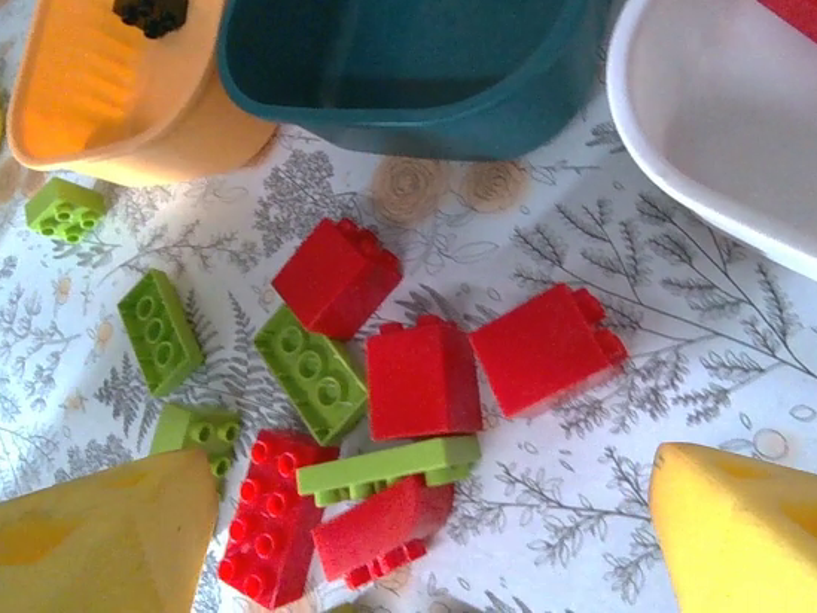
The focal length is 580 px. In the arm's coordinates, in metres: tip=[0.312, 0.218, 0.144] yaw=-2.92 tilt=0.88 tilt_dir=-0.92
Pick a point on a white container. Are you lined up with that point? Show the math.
White container: at (750, 125)
Spot straight below the gripper: (600, 464)
Error right in the image: about 0.067 m
Error up in the image: about 0.112 m
Image right, in the arm's axes = (cos(yaw), sin(yaw)) = (cos(-2.92), sin(-2.92)) = (-0.976, -0.220)
Image up, in the arm's axes = (-sin(yaw), cos(yaw)) = (0.220, -0.976)
Move = error right * image right + error up * image up = 0.067 * (-0.976, -0.220) + 0.112 * (0.220, -0.976) = (-0.041, -0.124) m
New position = tip + move = (0.312, 0.218) + (-0.041, -0.124) = (0.271, 0.094) m
Distance to move = sqrt((-0.041)^2 + (-0.124)^2) = 0.131 m
Lined up (within 0.02 m)? 0.131 >= 0.02, so no
